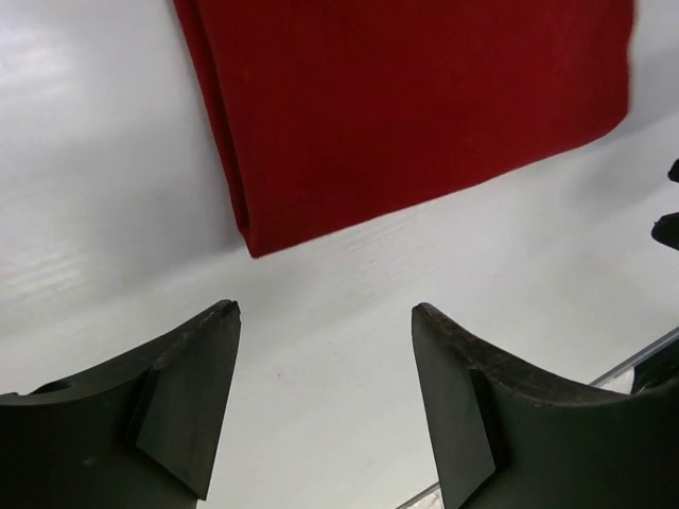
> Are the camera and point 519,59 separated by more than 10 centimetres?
Yes.
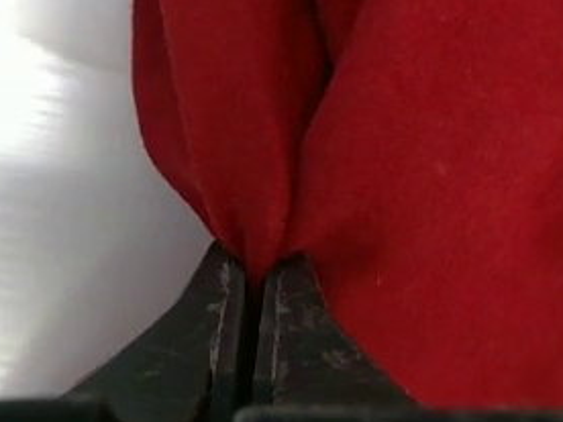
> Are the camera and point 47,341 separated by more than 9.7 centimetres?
Yes.
